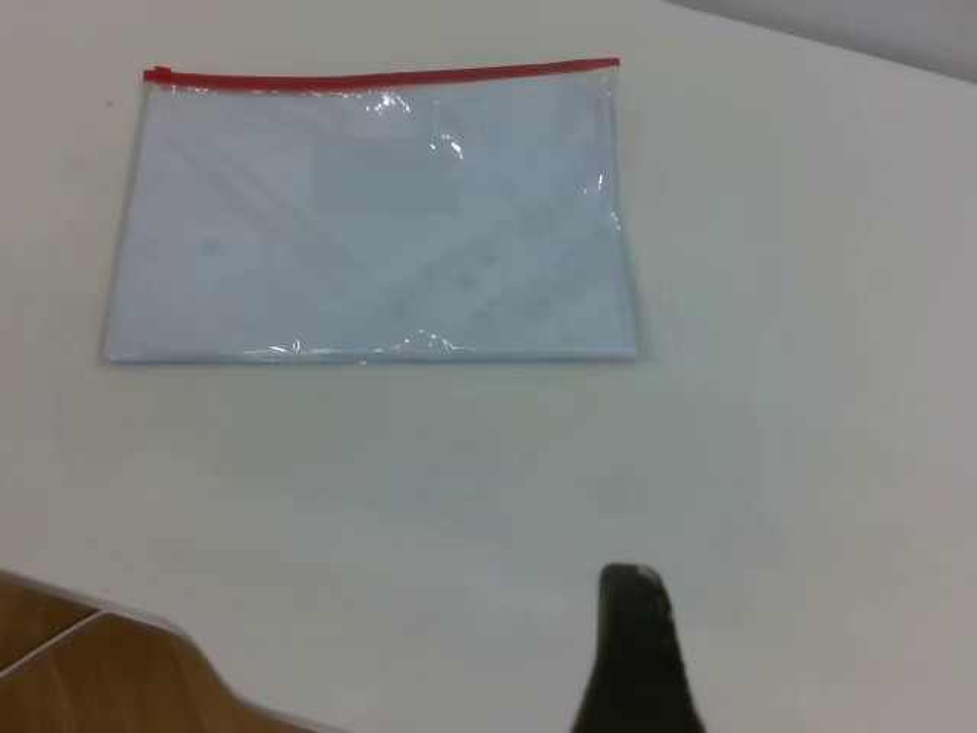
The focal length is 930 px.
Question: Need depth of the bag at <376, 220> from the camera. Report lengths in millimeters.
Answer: 599 mm.

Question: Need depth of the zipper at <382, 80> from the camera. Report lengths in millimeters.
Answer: 664 mm.

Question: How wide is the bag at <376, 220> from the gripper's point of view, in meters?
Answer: 0.320 m.

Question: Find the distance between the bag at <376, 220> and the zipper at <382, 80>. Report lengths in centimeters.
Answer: 12.9 cm.

